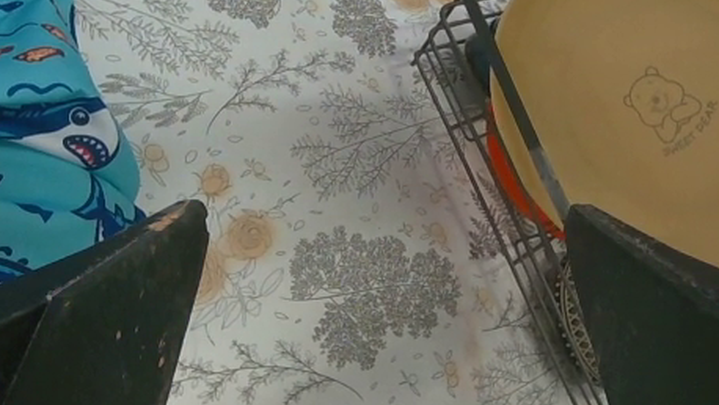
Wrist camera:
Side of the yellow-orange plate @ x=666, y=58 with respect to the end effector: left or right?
right
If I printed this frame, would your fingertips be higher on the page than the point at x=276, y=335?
yes
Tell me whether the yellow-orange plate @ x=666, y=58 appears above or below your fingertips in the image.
above
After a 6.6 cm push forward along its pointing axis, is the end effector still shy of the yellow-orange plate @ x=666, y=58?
yes
